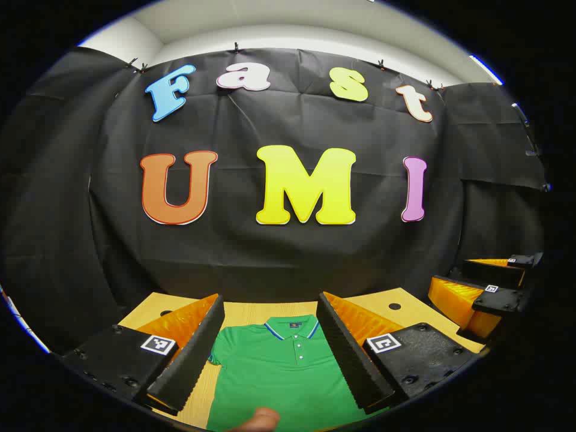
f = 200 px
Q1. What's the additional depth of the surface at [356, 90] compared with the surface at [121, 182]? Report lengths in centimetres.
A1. 14.4 cm.

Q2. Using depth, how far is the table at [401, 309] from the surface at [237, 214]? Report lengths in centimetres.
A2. 69.5 cm.

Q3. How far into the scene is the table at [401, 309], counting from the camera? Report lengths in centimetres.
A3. 52.2 cm.

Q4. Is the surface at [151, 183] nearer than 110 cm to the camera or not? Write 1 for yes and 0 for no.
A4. 1

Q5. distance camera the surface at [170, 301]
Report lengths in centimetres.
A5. 54.6 cm.

